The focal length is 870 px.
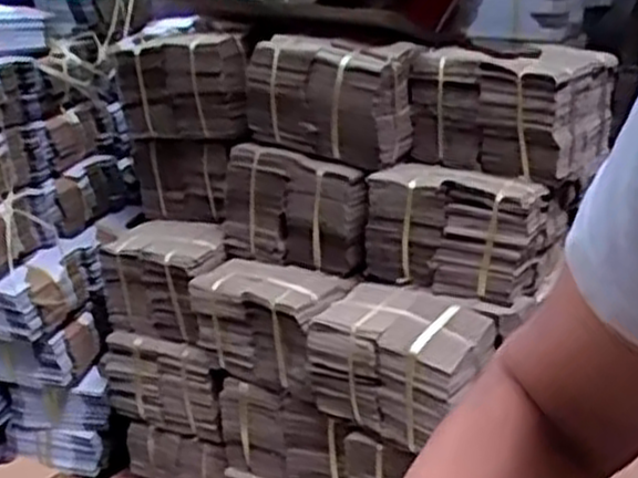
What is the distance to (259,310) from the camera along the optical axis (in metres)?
1.393

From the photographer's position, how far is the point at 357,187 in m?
1.394

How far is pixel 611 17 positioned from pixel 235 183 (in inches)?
48.18

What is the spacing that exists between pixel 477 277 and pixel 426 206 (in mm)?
129

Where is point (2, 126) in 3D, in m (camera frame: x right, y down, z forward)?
(-0.597, -0.213, 1.614)

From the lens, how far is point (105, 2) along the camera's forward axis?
6.856 ft

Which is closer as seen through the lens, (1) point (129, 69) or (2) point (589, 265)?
(2) point (589, 265)

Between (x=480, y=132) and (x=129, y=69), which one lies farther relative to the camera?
(x=129, y=69)

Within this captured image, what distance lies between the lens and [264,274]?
4.725 feet

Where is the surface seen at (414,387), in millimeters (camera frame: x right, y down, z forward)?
(134, 209, 1219)

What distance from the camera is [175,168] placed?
5.609ft

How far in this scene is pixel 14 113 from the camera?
5.419 ft

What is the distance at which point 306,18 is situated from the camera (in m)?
1.513

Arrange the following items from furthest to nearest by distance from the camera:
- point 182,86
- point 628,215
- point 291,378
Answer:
point 182,86 > point 291,378 > point 628,215

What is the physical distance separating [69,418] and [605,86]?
3.867ft

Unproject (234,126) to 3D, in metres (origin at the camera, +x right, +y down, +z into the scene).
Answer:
(-0.153, -0.202, 1.554)

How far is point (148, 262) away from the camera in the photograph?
1.589 metres

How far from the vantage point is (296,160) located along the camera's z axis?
146.2cm

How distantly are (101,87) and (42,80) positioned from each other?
0.629 feet

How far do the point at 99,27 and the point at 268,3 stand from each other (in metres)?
0.654

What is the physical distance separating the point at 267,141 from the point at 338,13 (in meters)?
0.254

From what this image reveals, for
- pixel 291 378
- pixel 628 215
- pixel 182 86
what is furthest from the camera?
pixel 182 86

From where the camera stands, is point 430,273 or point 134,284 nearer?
point 430,273
